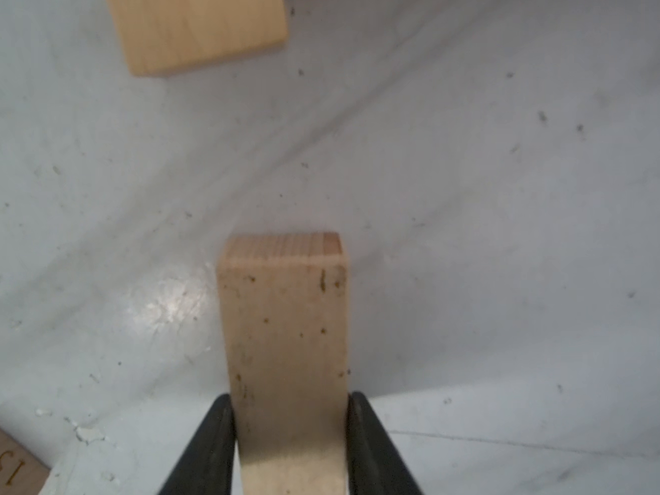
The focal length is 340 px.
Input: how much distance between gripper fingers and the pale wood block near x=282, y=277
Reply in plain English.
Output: About 0.05 m from the pale wood block near x=282, y=277.
